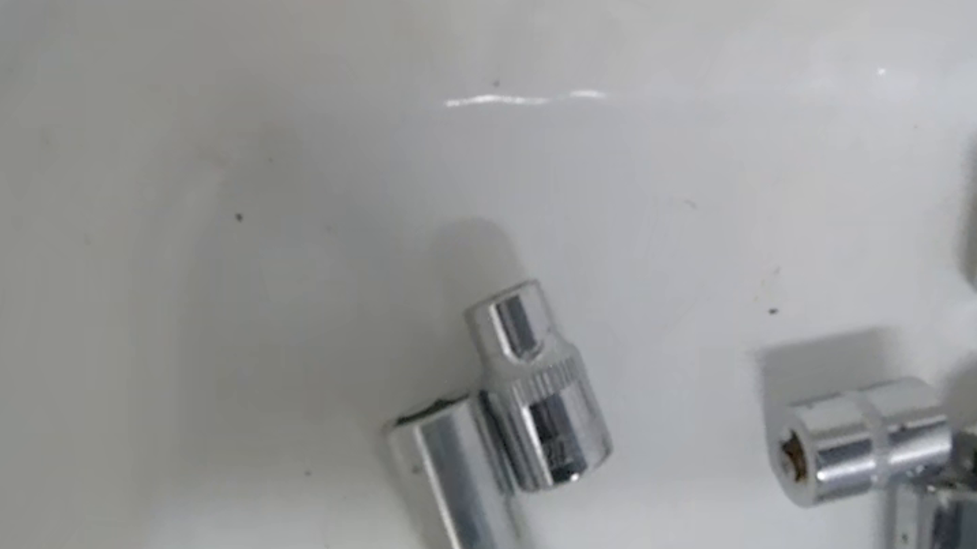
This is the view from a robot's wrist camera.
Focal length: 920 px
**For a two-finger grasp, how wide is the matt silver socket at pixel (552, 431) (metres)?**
0.017

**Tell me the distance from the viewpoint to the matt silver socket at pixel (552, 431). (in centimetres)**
14.3

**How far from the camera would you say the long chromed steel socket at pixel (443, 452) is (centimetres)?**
14.2

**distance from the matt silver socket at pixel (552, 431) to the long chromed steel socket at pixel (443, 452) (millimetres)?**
17

